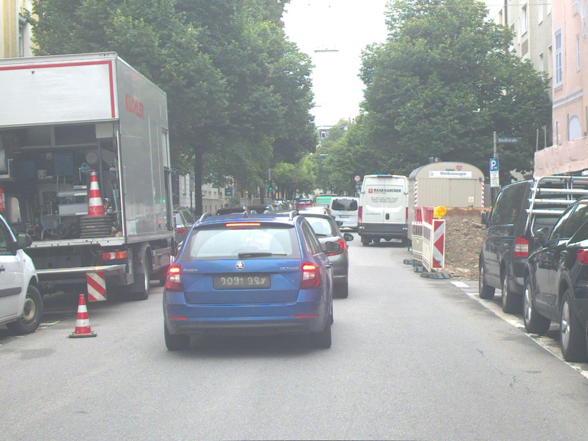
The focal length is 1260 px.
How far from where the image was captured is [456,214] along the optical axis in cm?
3110

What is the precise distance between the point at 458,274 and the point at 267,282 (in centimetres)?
1485

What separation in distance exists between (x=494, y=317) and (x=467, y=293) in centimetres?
490

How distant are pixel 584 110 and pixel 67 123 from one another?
85.5 ft

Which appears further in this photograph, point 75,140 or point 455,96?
point 455,96

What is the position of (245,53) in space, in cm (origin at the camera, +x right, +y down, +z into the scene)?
(-145, -493, 3744)

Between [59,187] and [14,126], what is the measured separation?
2626 millimetres

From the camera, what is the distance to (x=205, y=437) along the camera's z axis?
832 cm

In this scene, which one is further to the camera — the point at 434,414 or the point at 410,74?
the point at 410,74

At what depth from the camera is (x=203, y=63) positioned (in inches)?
1402

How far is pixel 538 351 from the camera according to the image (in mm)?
13423

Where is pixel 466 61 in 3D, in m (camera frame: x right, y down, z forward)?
(7.07, -6.48, 51.49)

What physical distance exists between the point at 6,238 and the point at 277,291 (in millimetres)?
3835

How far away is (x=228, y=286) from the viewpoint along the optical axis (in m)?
12.4

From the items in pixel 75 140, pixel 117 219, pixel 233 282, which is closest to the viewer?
pixel 233 282

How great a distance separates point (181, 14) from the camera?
3600cm

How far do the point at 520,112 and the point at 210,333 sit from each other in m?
41.5

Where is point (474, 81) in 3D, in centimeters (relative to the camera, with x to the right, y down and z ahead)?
(747, -571, 5197)

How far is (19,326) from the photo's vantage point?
15694 mm

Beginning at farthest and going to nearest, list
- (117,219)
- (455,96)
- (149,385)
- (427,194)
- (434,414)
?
(455,96) > (427,194) > (117,219) > (149,385) > (434,414)

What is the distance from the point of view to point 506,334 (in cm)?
1503

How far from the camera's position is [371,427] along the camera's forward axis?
8727 mm

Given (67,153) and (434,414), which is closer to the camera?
(434,414)
